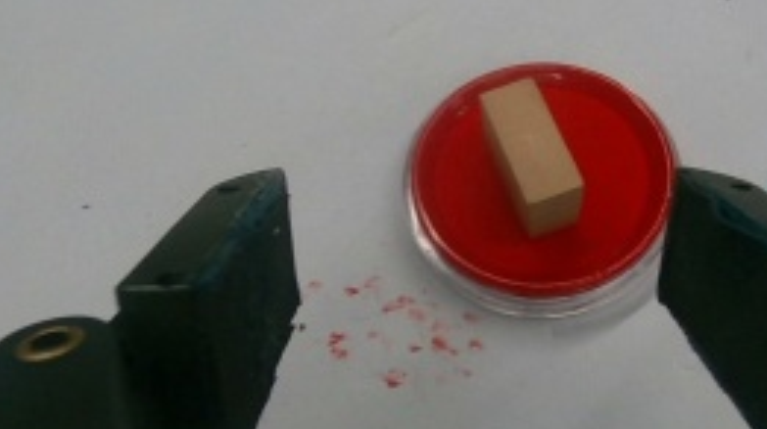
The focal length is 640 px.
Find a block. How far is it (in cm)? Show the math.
Location: (530, 160)
Edge pixels: (505, 86), (563, 228)
Size in pixels = √((563 - 505)² + (228 - 86)²) = 153 px
Physical size ≈ 4.0 cm
Distance from the camera = focal length × physical size / size in pixels = 640 × 4.0 / 153 = 16.7 cm
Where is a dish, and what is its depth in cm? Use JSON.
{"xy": [618, 151], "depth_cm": 18.6}
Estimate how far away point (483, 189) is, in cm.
18.5
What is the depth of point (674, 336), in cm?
17.7
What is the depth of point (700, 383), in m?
0.171
